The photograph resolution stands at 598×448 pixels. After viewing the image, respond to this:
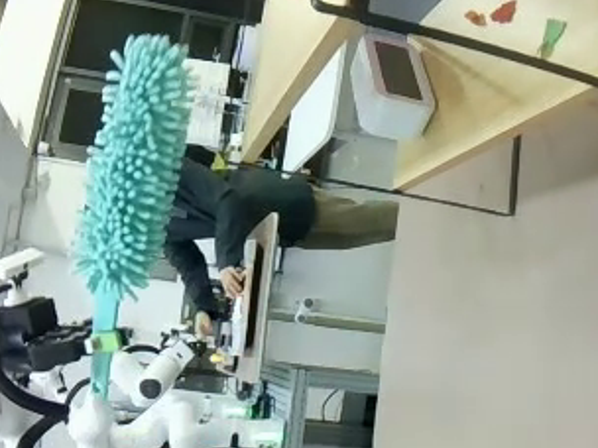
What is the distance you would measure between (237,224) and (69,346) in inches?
66.53

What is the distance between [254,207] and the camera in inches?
96.07

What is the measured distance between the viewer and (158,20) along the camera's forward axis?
6078 mm

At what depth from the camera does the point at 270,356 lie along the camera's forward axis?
2.596 m

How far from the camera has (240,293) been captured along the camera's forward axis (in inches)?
98.17

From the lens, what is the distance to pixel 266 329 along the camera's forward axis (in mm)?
2365

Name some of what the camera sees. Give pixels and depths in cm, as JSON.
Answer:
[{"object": "duster", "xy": [124, 158], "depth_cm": 70.6}, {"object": "shelf", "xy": [567, 14], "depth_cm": 47.2}]

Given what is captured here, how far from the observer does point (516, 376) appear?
31.82 inches

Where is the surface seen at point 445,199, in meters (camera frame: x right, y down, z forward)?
(0.235, -0.042, 1.136)

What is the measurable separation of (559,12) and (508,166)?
46.3 centimetres

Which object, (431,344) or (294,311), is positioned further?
(294,311)

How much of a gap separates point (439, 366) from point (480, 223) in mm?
231

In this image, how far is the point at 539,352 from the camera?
763mm

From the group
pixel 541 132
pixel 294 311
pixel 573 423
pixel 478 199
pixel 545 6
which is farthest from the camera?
pixel 294 311

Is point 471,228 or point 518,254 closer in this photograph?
point 518,254

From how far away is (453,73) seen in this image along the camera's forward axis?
673 mm

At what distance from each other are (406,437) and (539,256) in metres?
0.462

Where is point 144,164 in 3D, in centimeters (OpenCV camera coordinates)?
(-15.5, -6.1, 70.7)
